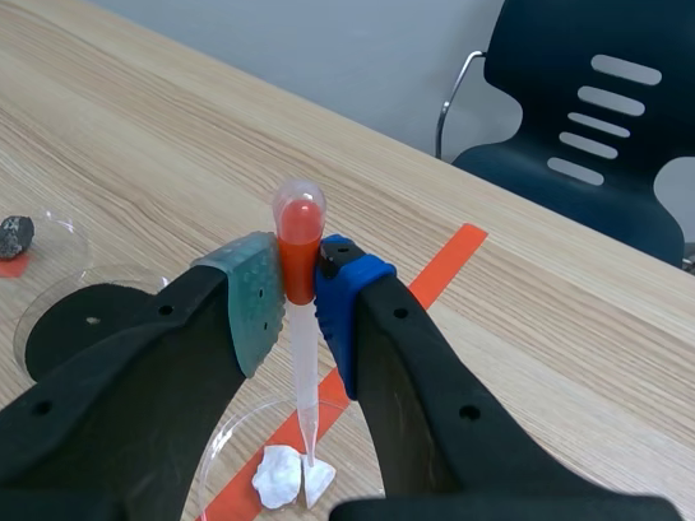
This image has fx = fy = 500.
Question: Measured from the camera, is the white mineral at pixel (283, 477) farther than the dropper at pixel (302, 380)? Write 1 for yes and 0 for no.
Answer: 1

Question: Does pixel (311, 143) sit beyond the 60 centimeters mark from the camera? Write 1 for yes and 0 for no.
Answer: 0

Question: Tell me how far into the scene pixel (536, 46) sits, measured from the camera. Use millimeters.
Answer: 818 millimeters

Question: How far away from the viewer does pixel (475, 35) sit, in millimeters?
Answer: 915 millimeters

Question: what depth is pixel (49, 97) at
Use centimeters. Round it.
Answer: 46 centimeters

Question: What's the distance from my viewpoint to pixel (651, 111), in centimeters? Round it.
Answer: 82 centimeters

